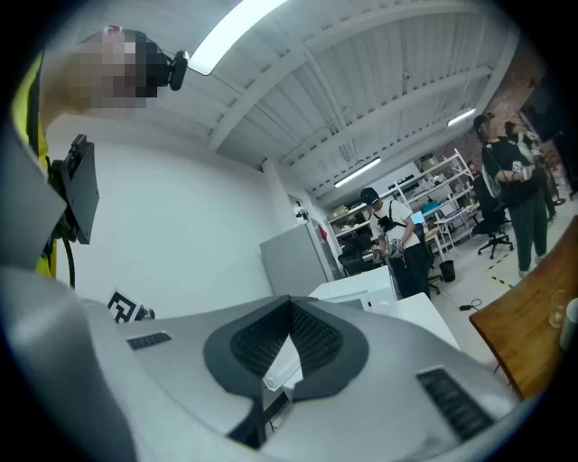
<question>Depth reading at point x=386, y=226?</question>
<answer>About 4.3 feet.</answer>
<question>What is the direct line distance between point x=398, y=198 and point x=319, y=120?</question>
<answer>About 8.4 feet.</answer>
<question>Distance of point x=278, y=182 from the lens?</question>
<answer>About 6.6 feet.</answer>
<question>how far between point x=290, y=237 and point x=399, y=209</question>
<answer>About 4.1 feet.</answer>
